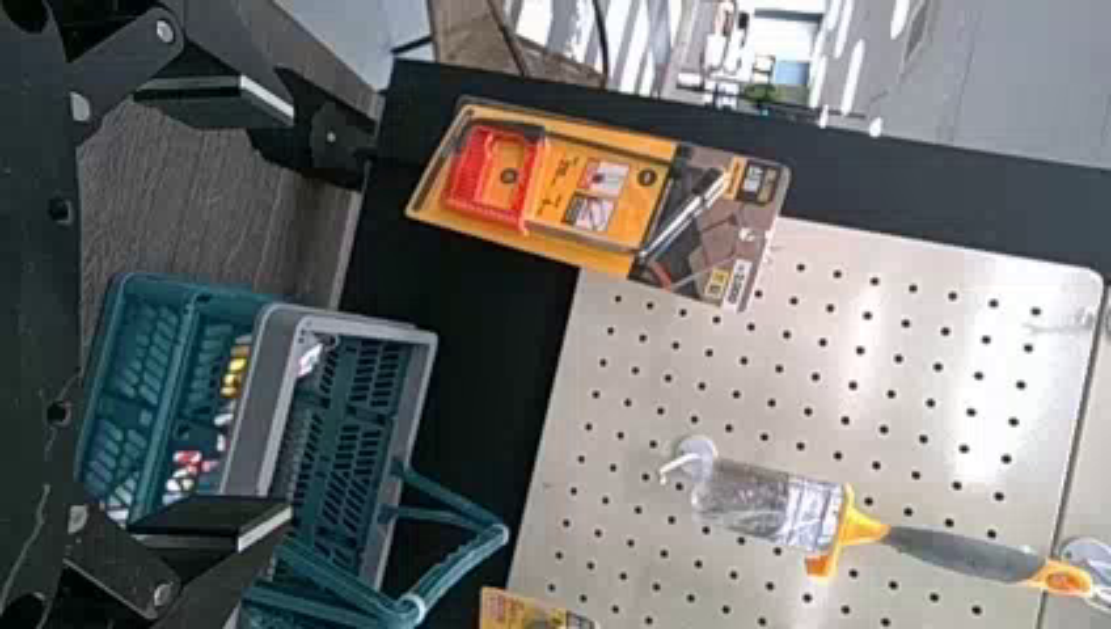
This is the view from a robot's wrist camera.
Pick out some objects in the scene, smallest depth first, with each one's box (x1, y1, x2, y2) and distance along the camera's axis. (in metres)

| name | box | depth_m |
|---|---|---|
| teal plastic basket | [76, 275, 273, 524] | 0.364 |
| orange and black tool | [660, 438, 1095, 600] | 0.368 |
| metal pegboard | [511, 220, 1103, 629] | 0.445 |
| teal plastic basket | [241, 335, 508, 629] | 0.517 |

